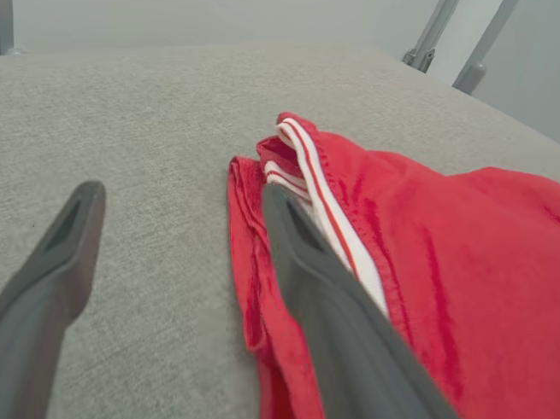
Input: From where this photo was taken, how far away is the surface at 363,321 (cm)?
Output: About 7.5 cm.
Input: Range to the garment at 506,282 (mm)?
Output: Depth: 205 mm.
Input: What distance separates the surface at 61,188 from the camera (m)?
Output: I'd say 0.175 m.
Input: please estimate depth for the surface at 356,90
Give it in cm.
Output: About 38.8 cm.
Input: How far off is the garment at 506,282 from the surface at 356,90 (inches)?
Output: Straight line: 9.1 in.
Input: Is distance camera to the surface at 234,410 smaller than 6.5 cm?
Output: no
